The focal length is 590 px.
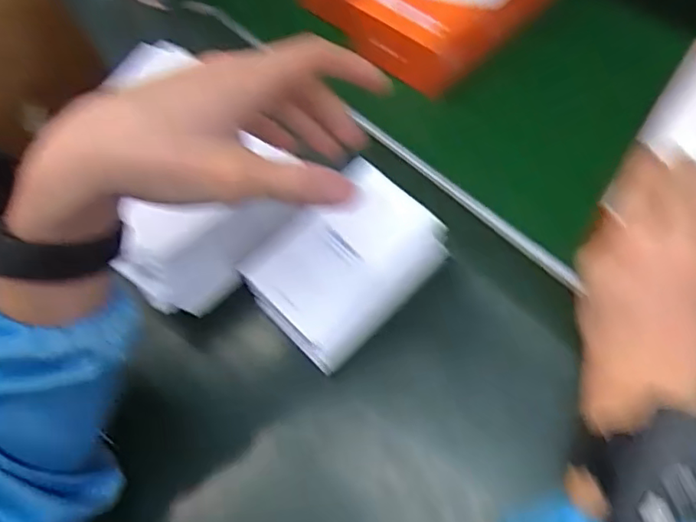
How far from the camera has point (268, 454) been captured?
17.45 inches

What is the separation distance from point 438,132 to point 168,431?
52.5 centimetres

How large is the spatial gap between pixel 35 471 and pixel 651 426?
1.074ft

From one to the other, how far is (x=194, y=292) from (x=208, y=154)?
0.199 metres

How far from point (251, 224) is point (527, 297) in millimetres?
212

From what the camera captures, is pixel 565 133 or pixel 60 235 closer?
pixel 60 235

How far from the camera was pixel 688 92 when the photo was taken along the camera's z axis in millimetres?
428

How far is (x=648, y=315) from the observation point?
325 millimetres

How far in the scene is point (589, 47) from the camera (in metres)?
0.709

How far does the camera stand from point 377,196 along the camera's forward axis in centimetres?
41.5

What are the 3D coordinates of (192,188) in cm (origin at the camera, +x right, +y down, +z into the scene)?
(-7.2, -3.4, 27.5)

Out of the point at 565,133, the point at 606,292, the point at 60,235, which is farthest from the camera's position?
the point at 565,133

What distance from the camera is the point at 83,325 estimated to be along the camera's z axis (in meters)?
0.314

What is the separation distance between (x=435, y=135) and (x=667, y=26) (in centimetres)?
29.6

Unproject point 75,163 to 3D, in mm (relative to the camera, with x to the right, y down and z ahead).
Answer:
(-119, -43, 259)

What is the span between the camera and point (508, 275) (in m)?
0.450

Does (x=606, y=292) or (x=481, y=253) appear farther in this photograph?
(x=481, y=253)

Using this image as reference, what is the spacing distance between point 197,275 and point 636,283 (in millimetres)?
290

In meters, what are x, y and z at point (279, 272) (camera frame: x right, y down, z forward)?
(-0.047, 0.008, 0.403)

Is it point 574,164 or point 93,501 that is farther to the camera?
point 574,164

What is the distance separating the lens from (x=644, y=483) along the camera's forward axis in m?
0.278

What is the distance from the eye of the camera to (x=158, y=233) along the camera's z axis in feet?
1.285

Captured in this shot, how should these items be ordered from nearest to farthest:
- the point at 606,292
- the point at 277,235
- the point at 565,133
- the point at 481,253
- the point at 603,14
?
the point at 606,292
the point at 277,235
the point at 481,253
the point at 603,14
the point at 565,133
